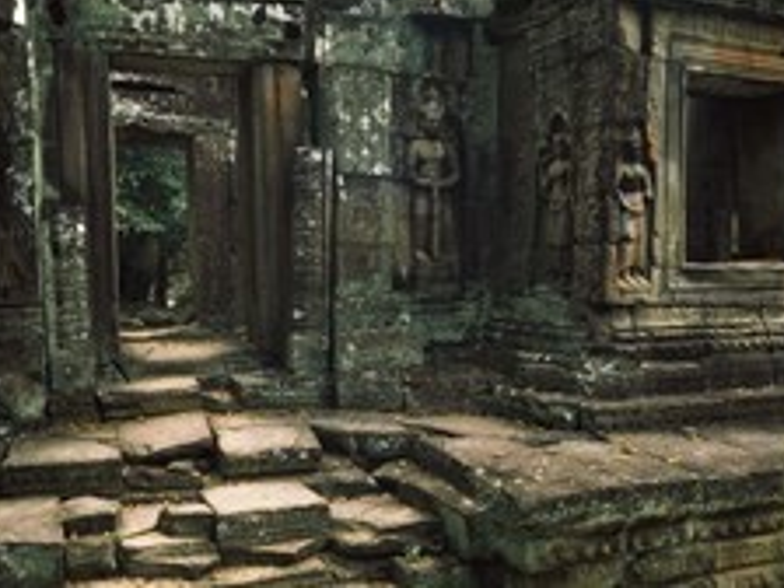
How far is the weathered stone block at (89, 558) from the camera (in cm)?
357.8
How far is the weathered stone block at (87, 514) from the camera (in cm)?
385.7
